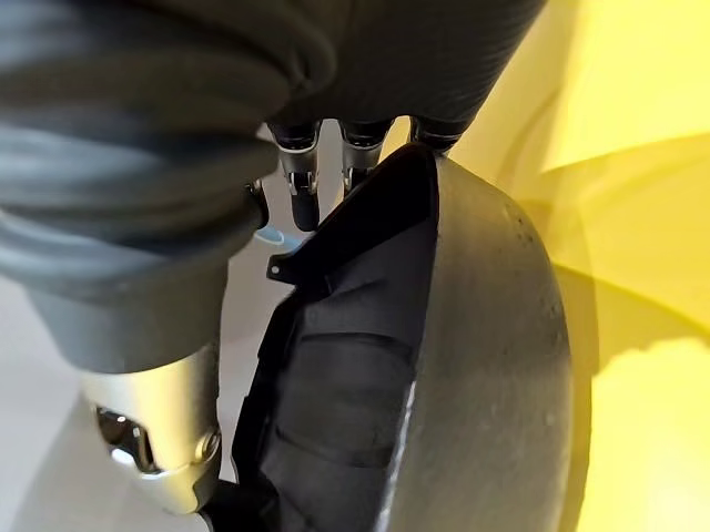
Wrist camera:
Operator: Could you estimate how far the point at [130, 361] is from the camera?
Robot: 0.065 metres
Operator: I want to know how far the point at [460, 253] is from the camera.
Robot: 0.080 metres
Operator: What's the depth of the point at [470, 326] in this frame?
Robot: 0.075 metres
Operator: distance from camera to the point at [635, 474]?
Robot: 0.117 metres
